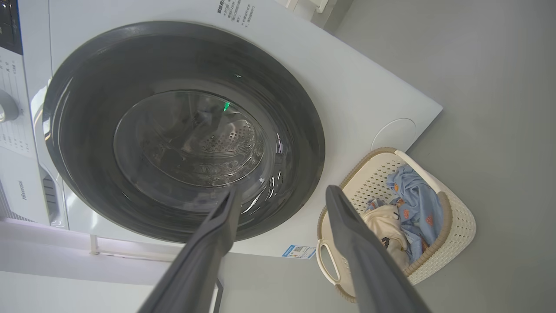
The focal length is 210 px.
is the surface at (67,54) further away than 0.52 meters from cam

no

